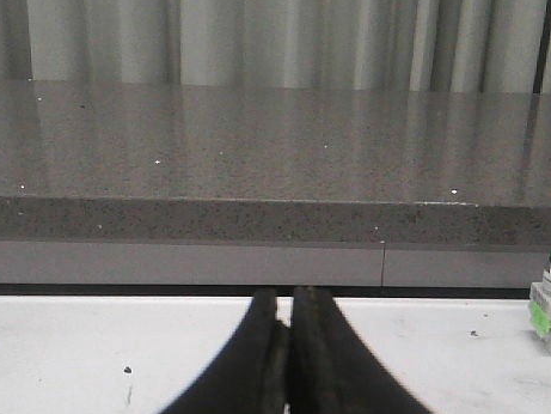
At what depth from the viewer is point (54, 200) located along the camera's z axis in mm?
509

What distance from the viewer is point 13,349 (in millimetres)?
463

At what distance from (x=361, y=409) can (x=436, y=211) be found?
45.3 cm

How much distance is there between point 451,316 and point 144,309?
27.0 centimetres

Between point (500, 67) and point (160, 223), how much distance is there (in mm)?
846

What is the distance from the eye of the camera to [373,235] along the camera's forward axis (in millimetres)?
518

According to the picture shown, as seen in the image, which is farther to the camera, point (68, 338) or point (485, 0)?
point (485, 0)

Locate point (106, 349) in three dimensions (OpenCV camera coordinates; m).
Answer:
(-0.130, 0.110, 0.462)

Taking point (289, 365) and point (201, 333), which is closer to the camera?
point (289, 365)

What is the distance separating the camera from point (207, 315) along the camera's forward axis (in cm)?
51.2

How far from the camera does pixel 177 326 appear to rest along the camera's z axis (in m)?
0.497

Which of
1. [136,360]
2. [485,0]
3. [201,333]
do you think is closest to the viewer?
[136,360]

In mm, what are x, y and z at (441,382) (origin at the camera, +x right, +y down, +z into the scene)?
(122, 128, 429)

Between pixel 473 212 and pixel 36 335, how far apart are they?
37.9cm

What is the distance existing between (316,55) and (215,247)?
0.673m

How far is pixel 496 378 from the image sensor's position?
0.432 meters

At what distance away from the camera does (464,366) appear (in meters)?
0.446

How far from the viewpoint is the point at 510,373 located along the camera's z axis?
1.437 feet

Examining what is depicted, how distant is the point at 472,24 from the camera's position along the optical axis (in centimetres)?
106.9

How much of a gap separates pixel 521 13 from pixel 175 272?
0.858m

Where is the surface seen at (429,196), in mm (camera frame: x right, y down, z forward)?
(139, -9, 524)

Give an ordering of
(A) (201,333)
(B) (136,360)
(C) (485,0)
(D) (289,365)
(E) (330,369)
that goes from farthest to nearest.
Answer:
(C) (485,0) > (A) (201,333) > (B) (136,360) > (D) (289,365) > (E) (330,369)

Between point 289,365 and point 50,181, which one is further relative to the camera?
point 50,181
